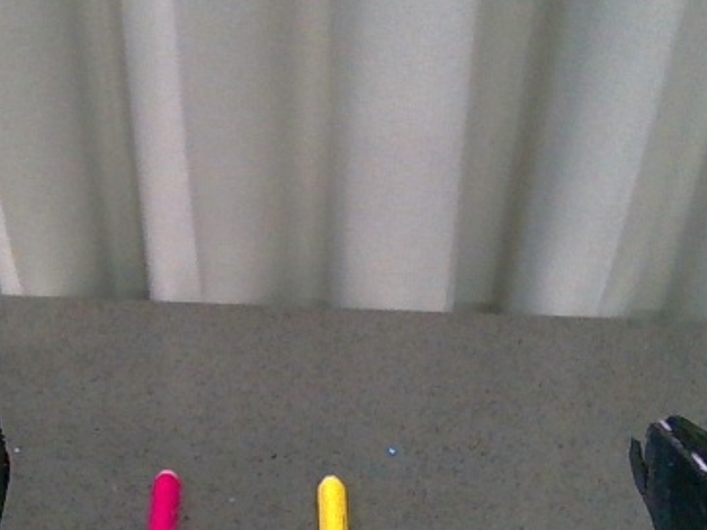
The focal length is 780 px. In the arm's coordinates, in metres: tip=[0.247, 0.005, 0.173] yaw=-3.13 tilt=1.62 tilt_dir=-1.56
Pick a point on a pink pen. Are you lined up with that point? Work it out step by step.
Pink pen: pixel (166, 488)
Spot straight below the gripper: below the image
Gap right in the image ≈ -0.065 m
Gap up in the image ≈ 0.270 m
Image right, in the arm's axes = (cos(yaw), sin(yaw)) = (cos(-3.13), sin(-3.13)) = (-1.000, -0.012)
Image up, in the arm's axes = (-sin(yaw), cos(yaw)) = (0.012, -1.000)
Move = gap right × image right + gap up × image up = -0.065 × (-1.000, -0.012) + 0.270 × (0.012, -1.000) = (0.068, -0.269) m
Target = tip + move = (0.247, 0.005) + (0.068, -0.269) = (0.315, -0.264) m
Distance to move = √(0.068² + (-0.269)²) = 0.277 m
Lined up (within 0.02 m)? 0.277 ≥ 0.02, so no
